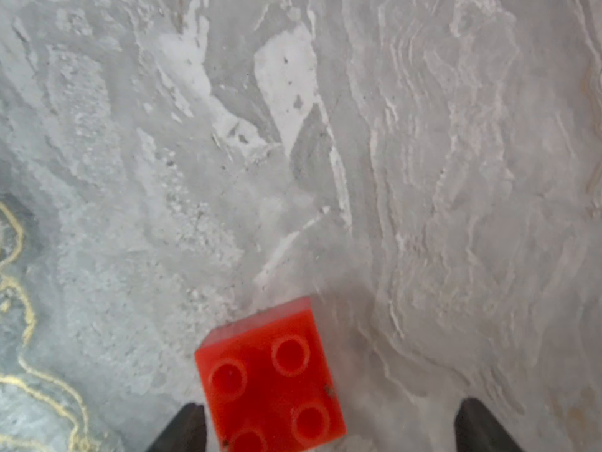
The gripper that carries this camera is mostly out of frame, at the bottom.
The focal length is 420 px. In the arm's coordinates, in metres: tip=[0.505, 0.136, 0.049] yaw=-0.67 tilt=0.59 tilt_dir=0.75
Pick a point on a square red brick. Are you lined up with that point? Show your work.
Square red brick: at (269, 389)
Going straight down, the gripper lands at: (333, 402)
Offset right in the picture ≈ -0.017 m
Offset up in the picture ≈ 0.003 m
Picture right, in the arm's axes = (cos(yaw), sin(yaw)) = (cos(-0.67), sin(-0.67)) = (0.784, -0.621)
Picture up, in the arm's axes = (-sin(yaw), cos(yaw)) = (0.621, 0.784)
Move = offset right × picture right + offset up × picture up = -0.017 × (0.784, -0.621) + 0.003 × (0.621, 0.784) = (-0.011, 0.013) m
New position = tip + move = (0.505, 0.136) + (-0.011, 0.013) = (0.494, 0.149) m
Length of the move = √((-0.011)² + 0.013²) = 0.017 m
Lined up (within 0.02 m)? 0.017 < 0.02, so yes
